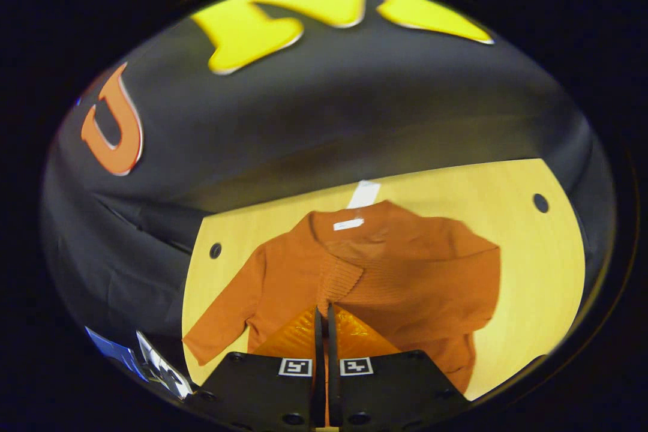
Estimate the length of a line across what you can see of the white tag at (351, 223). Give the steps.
Real size ~ 6.2 cm
Edge pixels: (333, 227), (363, 221)
Size in the image = sqrt((363 - 333)**2 + (227 - 221)**2) = 31 px
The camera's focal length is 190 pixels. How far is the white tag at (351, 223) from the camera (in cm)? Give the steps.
Distance from the camera = focal length * real size / size in the image = 190 * 6.2 / 31 = 38.0 cm
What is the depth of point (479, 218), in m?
0.292
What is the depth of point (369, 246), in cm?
34.0
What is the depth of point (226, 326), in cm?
34.5
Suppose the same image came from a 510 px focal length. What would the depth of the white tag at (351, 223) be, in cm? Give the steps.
Distance from the camera = focal length * real size / size in the image = 510 * 6.2 / 31 = 102.0 cm
